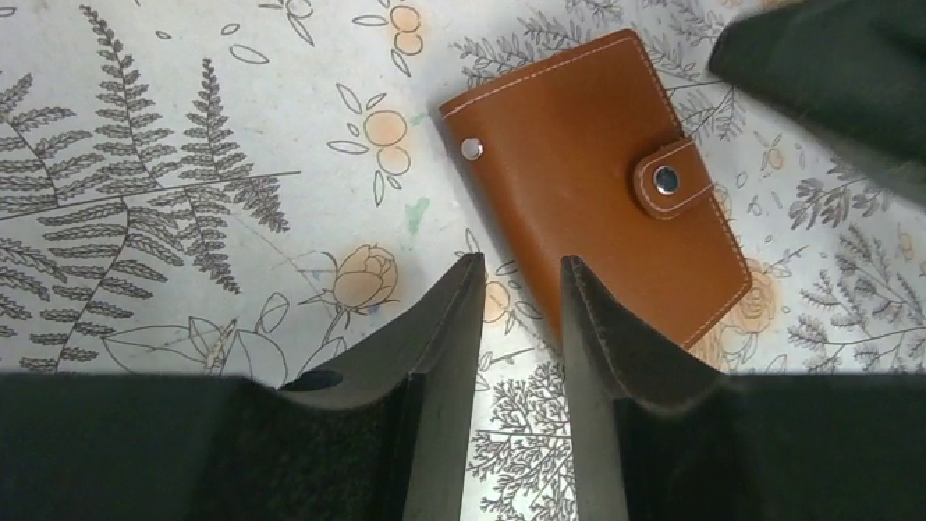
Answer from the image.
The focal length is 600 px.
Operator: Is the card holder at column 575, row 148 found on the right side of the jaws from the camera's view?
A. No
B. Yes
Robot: B. Yes
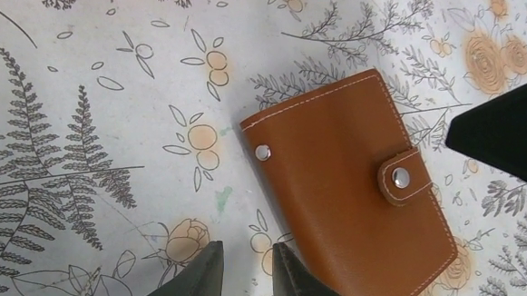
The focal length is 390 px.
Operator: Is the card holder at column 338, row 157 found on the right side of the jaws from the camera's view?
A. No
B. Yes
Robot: B. Yes
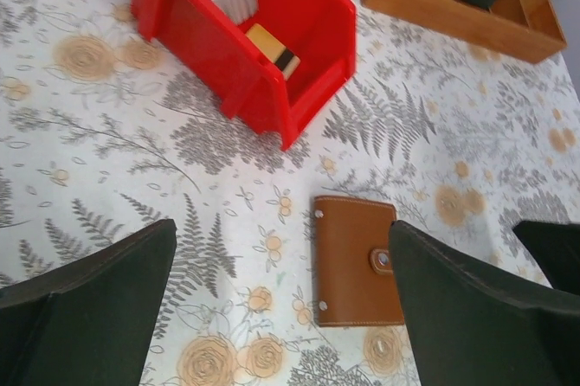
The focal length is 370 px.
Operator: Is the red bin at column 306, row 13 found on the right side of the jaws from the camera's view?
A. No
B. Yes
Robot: B. Yes
